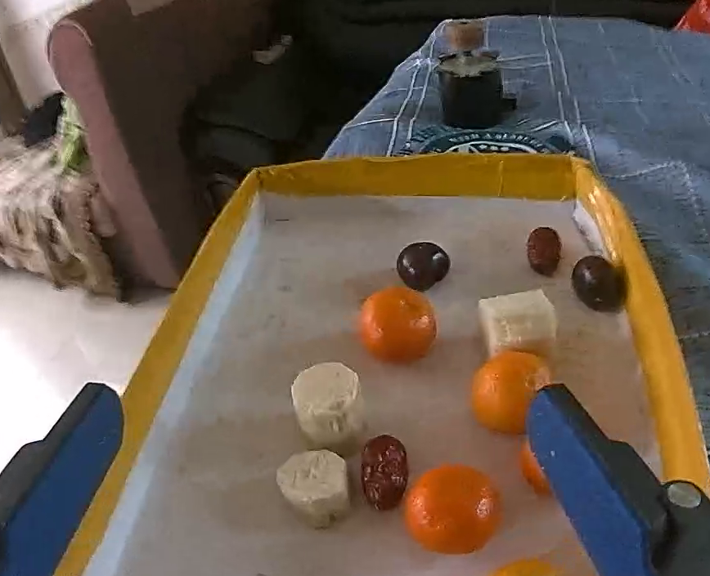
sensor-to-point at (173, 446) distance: 224 millimeters
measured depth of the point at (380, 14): 1435 millimeters
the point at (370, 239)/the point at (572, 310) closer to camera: the point at (572, 310)
